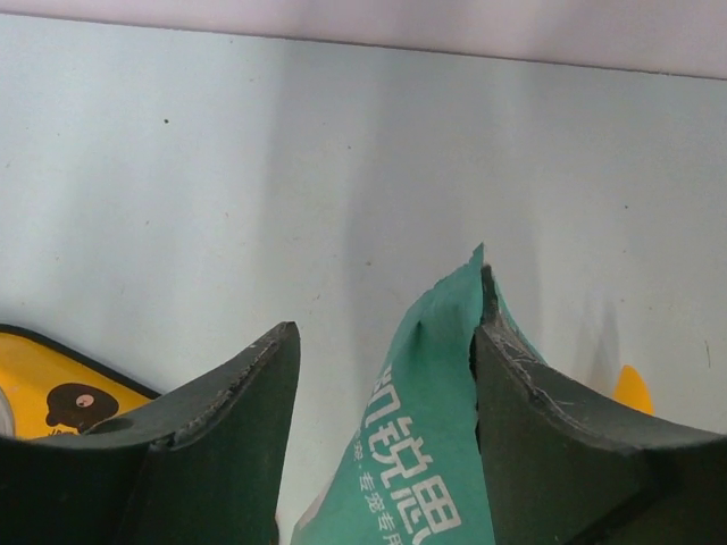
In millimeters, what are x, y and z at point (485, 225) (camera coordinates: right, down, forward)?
(123, -47, 484)

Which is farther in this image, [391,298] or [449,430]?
[391,298]

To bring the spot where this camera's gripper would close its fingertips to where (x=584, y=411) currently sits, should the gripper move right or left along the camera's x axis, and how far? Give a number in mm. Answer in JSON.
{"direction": "right", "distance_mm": 32}

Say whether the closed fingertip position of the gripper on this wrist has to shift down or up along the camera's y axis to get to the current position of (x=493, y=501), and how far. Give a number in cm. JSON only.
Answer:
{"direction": "down", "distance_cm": 3.4}

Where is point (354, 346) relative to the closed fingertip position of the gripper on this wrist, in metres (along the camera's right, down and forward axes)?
(-0.013, 0.049, 0.302)

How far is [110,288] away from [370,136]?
0.291 m

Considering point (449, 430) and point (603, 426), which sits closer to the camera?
point (603, 426)

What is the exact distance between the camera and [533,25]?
0.495 m

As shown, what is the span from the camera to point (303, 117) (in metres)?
0.512

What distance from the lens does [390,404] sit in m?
0.169

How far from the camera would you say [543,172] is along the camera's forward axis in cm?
50.0

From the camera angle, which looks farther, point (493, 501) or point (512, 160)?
point (512, 160)

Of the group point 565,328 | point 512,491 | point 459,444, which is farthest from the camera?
point 565,328

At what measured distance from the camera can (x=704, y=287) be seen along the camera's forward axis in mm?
469

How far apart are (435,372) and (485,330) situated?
37 millimetres

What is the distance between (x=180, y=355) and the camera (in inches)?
17.59

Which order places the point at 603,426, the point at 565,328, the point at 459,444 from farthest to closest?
1. the point at 565,328
2. the point at 459,444
3. the point at 603,426

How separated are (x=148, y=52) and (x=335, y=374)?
0.395 metres

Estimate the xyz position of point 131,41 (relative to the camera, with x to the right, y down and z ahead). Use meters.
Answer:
(-0.248, -0.248, 0.533)

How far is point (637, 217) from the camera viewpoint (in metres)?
0.489

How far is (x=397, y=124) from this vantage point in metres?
0.512

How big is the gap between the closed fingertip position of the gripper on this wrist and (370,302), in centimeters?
31.3

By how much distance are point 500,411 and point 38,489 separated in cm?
8.4

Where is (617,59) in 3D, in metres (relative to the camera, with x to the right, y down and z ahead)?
(0.282, -0.236, 0.526)

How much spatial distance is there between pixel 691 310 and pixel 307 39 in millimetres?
490

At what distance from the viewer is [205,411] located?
3.28 inches

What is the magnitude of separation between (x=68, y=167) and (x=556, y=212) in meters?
0.489
